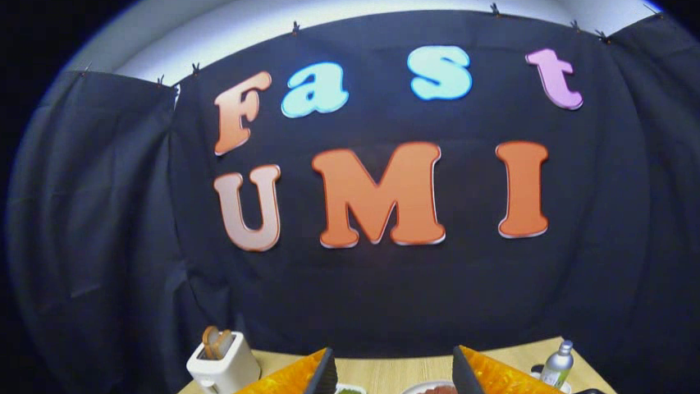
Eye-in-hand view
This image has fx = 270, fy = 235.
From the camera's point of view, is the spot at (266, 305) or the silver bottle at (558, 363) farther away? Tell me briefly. The spot at (266, 305) is deeper.
